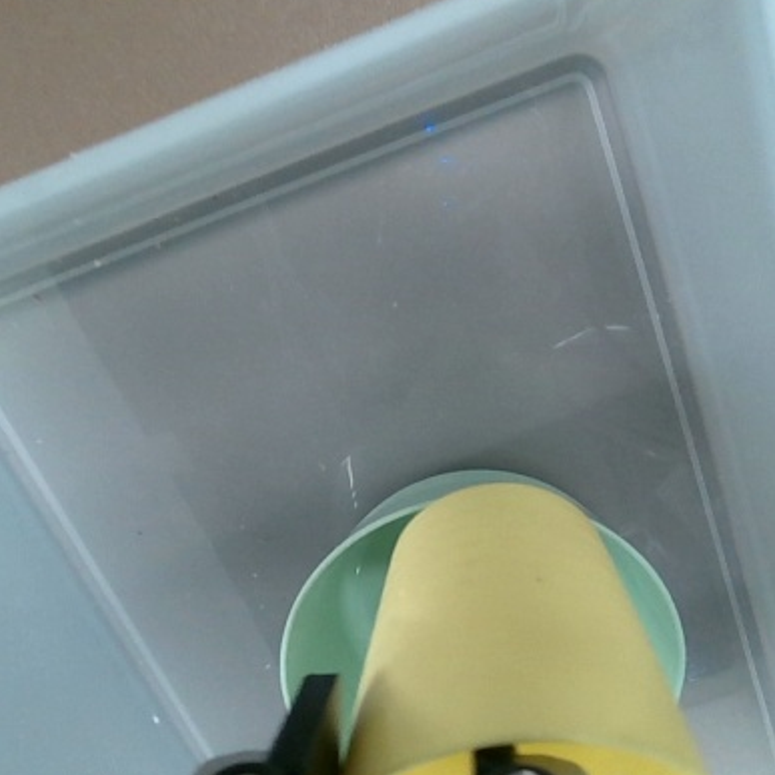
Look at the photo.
### tcp to the bowl at (323,609) along the approach axis, how far
(in centimeters)
Ignoring sideways offset, the bowl at (323,609) is ahead of the fingertips along the gripper's pointing direction by 8.7 cm.

### Need the vertical delta between the gripper's pointing axis and the cup at (497,621) in end-effector coordinates. (in centimeters)
In the gripper's frame, the cup at (497,621)'s up/down displacement from the approach line is 2.3 cm up.

### With respect to the gripper, is the cup at (497,621) located on the left or on the right?
With the gripper as reference, the cup at (497,621) sits to the right.

